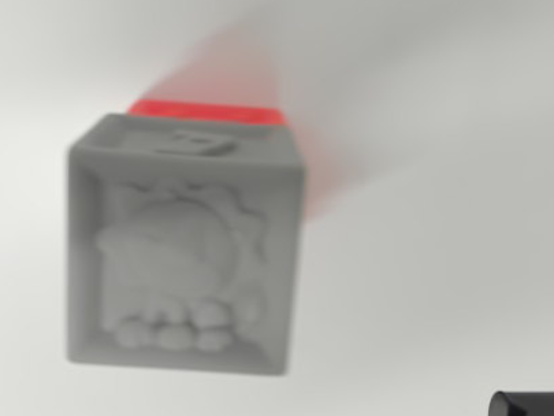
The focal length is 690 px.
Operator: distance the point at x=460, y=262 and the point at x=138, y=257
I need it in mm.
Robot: Estimated: 158mm.
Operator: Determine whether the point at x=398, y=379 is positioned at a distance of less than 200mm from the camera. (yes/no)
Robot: No
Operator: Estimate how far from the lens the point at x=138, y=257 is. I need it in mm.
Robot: 164mm from the camera.
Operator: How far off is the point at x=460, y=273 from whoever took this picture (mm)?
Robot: Depth: 282mm.
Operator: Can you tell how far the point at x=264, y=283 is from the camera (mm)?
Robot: 167mm.
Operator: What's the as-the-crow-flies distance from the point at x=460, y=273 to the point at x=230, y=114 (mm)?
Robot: ~112mm
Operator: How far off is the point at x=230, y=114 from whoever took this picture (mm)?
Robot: Somewhere near 248mm.
